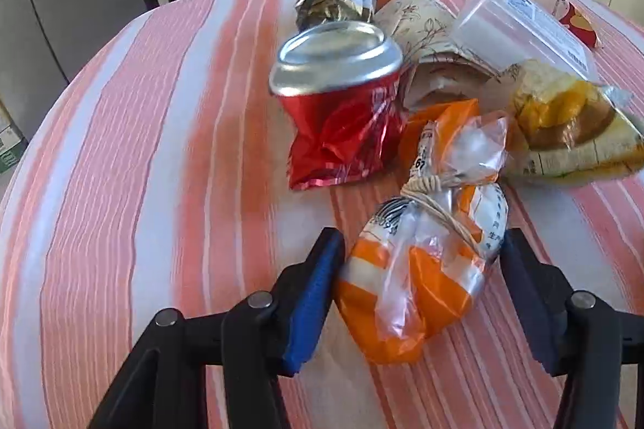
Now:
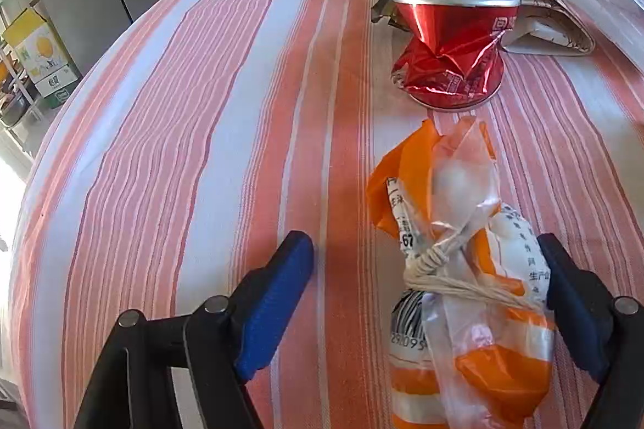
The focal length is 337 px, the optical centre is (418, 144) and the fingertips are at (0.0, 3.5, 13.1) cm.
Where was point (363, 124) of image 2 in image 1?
[269, 215]
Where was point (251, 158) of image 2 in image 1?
[173, 259]
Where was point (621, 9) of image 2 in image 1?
[532, 48]
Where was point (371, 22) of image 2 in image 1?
[272, 93]
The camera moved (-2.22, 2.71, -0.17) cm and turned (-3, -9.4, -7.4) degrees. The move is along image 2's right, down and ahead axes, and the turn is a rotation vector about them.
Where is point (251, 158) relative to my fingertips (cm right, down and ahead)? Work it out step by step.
In image 1: (173, 259)
Lens distortion: too large to triangulate
Depth by eye ≈ 14.1 cm
Right of the camera ≈ -7.7 cm
Down from the camera ≈ 0.6 cm
From the fingertips = (right, down, depth) - fingertips = (-7.7, 0.6, 14.1) - (0.0, 3.5, 13.1) = (-7.7, -2.9, 1.0) cm
Between the fingers? no
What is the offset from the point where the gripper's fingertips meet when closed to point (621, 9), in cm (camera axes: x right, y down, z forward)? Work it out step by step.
In image 1: (532, 48)
Lens distortion: too large to triangulate
Depth by eye ≈ 15.9 cm
Right of the camera ≈ 11.8 cm
Down from the camera ≈ -7.9 cm
From the fingertips = (right, down, depth) - fingertips = (11.8, -7.9, 15.9) - (0.0, 3.5, 13.1) = (11.8, -11.4, 2.8) cm
Between the fingers? no
